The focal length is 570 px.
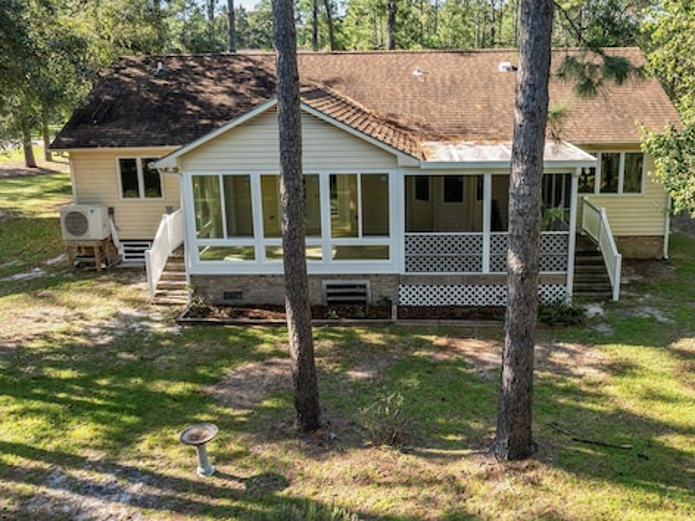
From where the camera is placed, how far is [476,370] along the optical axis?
9.68m

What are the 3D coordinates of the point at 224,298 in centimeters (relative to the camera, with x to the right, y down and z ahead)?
(-271, 82, 1292)

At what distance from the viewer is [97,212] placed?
15267 mm

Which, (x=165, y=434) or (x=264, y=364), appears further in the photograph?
(x=264, y=364)

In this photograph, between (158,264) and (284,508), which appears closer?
(284,508)

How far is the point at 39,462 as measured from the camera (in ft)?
25.0

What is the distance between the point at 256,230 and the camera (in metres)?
12.4

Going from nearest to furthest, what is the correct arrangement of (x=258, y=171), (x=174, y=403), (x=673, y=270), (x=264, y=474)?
(x=264, y=474)
(x=174, y=403)
(x=258, y=171)
(x=673, y=270)

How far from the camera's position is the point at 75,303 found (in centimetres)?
1347

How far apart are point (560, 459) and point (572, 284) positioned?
6036mm

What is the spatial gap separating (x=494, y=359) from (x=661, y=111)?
991cm

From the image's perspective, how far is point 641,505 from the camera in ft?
20.4

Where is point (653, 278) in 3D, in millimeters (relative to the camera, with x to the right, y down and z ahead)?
(7662, 466, 13723)

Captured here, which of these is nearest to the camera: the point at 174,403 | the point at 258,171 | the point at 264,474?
the point at 264,474

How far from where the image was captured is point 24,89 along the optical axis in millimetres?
11233

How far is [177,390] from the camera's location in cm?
937

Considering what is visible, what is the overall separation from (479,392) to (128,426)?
5182 millimetres

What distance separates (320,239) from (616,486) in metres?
7.64

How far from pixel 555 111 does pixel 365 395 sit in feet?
16.6

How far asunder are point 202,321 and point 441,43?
1465 inches

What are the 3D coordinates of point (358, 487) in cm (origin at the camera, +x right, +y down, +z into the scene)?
(14, 265, 679)

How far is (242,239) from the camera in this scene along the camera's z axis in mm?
12569
